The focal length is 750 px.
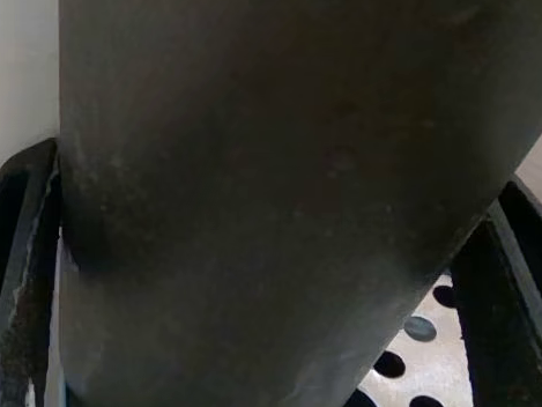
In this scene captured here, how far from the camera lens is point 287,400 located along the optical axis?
13.3 cm

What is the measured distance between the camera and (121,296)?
122 mm

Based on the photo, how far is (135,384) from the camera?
0.451ft

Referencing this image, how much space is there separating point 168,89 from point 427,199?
3.6 cm

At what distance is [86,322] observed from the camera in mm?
138

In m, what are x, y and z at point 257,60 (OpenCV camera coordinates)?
(-0.002, -0.015, 0.079)

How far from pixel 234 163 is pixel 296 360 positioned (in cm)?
4.5

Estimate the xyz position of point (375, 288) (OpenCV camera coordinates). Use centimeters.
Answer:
(1.5, 1.2, 11.2)

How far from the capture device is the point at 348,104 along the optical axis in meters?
0.082

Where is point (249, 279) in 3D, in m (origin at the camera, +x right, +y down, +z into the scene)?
(-0.003, 0.011, 0.106)

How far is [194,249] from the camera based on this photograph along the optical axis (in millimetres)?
105

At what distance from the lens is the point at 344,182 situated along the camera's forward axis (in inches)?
3.59

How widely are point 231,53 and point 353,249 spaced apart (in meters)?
0.034

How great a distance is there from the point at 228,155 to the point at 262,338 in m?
0.038

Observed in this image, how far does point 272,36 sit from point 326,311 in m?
0.050

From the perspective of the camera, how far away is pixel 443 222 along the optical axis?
0.343 ft

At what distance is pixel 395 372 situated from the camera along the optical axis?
0.611 ft
